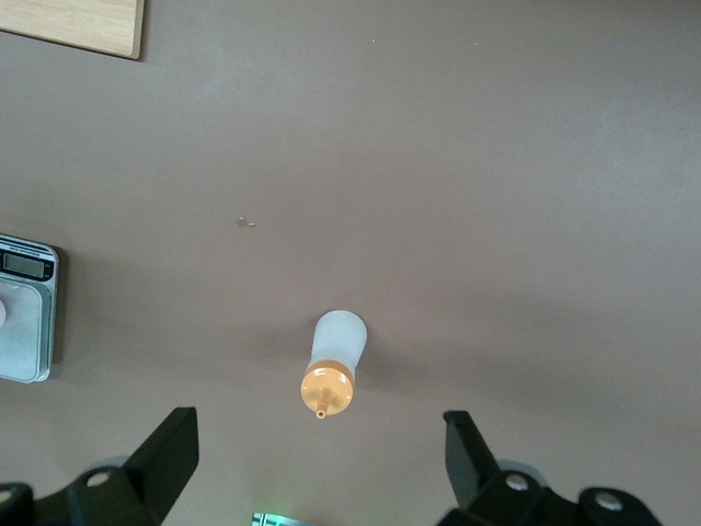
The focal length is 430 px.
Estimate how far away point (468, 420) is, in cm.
13.8
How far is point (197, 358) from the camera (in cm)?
60.4
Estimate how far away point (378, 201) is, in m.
0.539
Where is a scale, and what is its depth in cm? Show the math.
Location: (27, 262)
Opposite edges: (29, 241), (29, 381)
Apparent size = 381 - 241 = 140 px
Physical size: about 19.8 cm
Distance from the camera = focal length * physical size / apparent size = 430 * 19.8 / 140 = 60.8 cm
